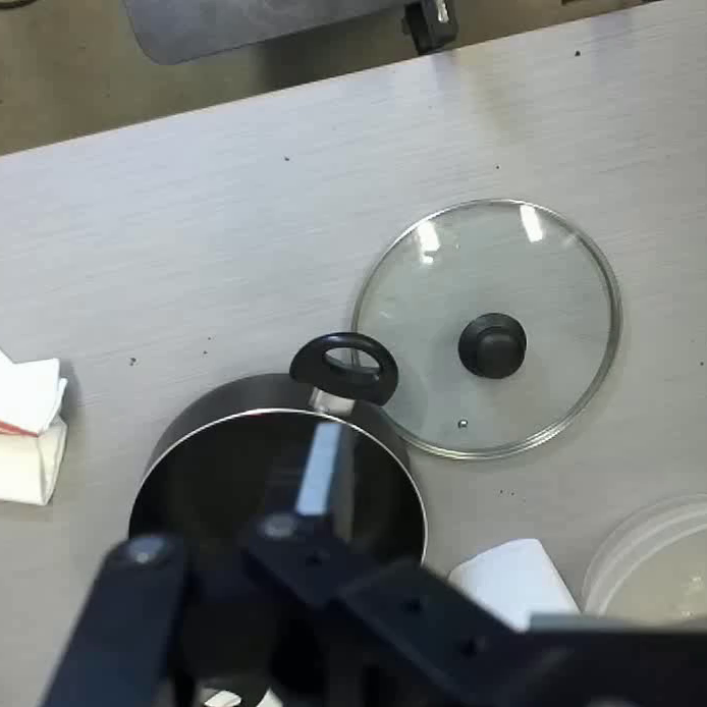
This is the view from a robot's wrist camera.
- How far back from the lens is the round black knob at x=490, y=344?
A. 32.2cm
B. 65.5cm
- B
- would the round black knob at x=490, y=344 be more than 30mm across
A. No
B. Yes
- B
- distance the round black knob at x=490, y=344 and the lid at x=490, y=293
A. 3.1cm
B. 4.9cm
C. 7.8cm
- B
